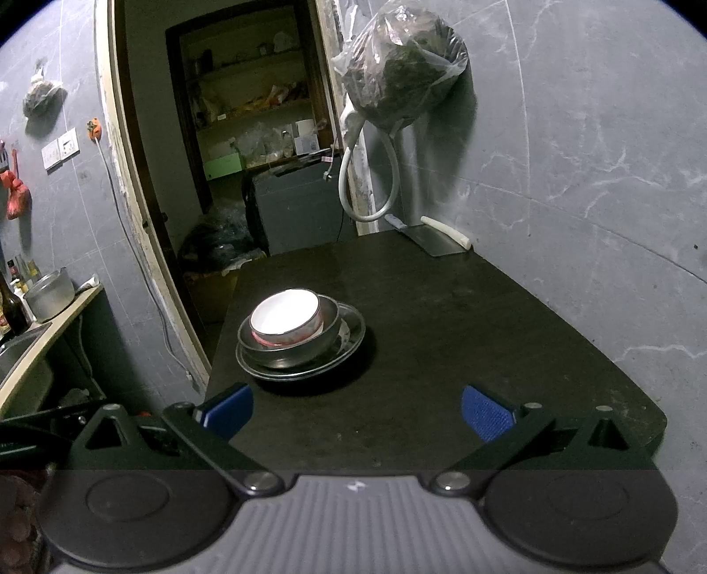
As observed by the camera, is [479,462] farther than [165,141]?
No

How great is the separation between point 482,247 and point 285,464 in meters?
0.51

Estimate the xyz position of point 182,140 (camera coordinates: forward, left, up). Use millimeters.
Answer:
(1759, 1171, 1093)

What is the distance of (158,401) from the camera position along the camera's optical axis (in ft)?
3.86

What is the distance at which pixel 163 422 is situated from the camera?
7.4 cm

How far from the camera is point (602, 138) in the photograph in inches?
9.50

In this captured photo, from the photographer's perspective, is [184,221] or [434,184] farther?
[184,221]

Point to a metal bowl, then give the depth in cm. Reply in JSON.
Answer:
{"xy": [291, 351], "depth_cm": 34.8}

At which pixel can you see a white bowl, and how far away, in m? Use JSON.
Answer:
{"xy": [285, 317], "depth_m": 0.372}

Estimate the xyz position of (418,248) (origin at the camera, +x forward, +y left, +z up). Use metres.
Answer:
(0.668, -0.127, 0.116)

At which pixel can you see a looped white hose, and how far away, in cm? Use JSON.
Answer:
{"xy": [343, 185], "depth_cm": 84.0}

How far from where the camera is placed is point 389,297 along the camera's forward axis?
0.52m

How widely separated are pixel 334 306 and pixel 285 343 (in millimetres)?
75

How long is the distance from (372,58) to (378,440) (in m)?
0.60

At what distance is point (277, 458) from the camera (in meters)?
0.28

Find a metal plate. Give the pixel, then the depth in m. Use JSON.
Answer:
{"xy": [349, 338], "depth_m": 0.390}

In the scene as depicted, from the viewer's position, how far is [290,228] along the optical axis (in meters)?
1.36

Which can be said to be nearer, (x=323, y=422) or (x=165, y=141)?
(x=323, y=422)

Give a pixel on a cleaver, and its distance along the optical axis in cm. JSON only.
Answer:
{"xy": [435, 241], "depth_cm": 68.5}

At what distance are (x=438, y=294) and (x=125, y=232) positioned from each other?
0.98 m

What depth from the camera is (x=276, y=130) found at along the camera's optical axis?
192.7 cm

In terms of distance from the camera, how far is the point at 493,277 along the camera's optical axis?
521 mm
